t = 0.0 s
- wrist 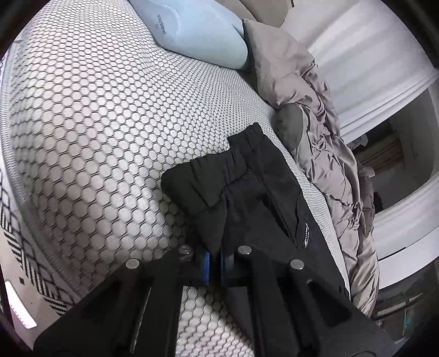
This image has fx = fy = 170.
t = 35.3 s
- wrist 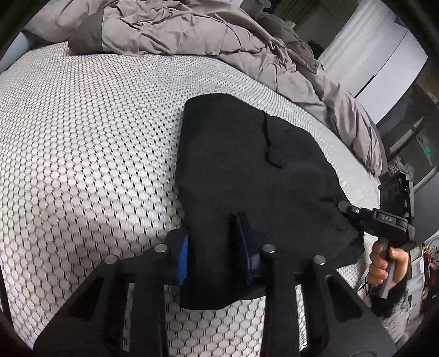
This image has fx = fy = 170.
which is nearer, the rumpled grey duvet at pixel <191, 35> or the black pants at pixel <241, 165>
The black pants, by the look of it.

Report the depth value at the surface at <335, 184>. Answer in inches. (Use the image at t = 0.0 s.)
About 27.7 inches from the camera.

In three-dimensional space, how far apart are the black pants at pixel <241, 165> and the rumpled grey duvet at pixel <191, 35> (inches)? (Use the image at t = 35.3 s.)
Around 19.4 inches.

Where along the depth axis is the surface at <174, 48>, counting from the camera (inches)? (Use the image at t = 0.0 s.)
The camera is 10.5 inches from the surface at <174, 48>.

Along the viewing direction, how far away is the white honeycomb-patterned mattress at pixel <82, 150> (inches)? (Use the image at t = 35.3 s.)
Close to 5.0 inches.

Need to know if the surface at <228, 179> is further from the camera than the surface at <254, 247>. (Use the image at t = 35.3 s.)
Yes.

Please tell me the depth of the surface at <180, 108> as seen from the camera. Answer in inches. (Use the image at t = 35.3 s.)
9.1 inches, roughly.

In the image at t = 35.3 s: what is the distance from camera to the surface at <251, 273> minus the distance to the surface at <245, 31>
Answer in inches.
My estimate is -15.9 inches.

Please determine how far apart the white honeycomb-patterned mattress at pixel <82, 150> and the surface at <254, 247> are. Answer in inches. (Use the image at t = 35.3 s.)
That's roughly 6.6 inches.

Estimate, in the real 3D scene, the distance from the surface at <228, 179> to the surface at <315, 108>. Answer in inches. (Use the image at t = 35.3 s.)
Roughly 28.5 inches.

